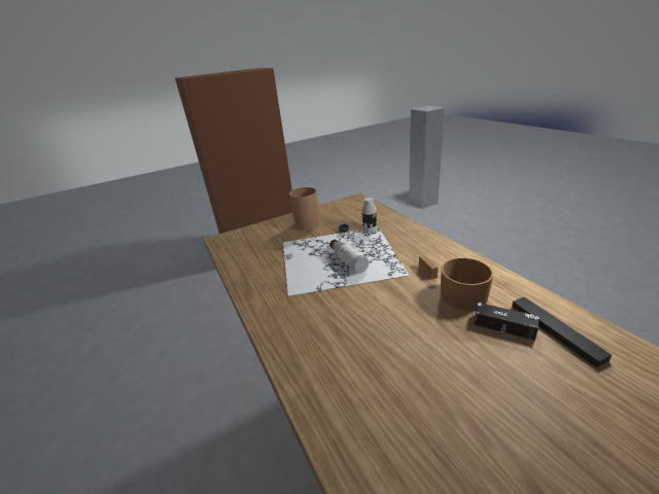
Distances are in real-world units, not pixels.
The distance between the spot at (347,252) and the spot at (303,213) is 0.29 m.
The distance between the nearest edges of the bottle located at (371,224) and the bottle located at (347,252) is 0.14 m.
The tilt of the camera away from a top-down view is 60°.
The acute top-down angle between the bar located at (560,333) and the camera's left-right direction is 68°.
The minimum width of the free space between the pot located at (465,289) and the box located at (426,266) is 0.03 m.
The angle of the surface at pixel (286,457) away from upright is 90°.
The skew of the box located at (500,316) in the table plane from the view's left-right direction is 29°.
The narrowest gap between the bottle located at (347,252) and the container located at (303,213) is 0.18 m.
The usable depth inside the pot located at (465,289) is 0.07 m.
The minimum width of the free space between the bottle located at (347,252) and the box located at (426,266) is 0.14 m.
